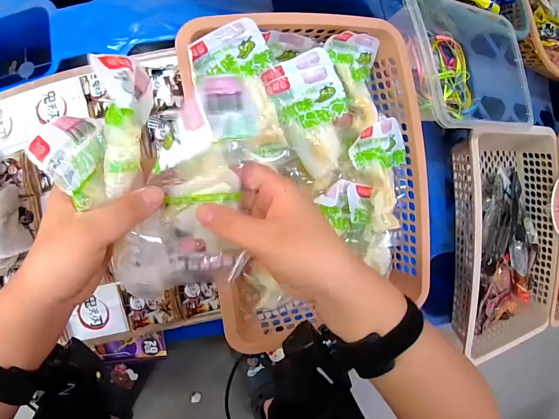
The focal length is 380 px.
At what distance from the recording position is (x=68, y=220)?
0.663 ft

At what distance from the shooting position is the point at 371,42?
15.87 inches

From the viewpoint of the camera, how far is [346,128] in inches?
16.12

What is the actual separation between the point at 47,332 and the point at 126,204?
0.11 m

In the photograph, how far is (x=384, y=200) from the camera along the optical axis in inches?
15.92

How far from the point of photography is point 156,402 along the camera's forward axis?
554mm

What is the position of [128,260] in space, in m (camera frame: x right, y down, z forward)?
(-0.170, 0.055, 0.396)

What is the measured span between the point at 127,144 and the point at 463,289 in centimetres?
49.7

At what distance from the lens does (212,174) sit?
0.824 ft

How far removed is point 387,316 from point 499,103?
1.622ft

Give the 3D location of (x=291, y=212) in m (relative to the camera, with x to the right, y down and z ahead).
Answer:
(0.008, 0.002, 0.247)

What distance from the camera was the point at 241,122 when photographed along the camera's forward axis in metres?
0.25

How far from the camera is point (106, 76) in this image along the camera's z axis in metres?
0.18

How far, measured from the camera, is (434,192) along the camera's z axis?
1.718 feet

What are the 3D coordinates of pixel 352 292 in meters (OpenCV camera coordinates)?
(0.050, 0.053, 0.243)

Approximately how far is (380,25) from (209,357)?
55.3 cm
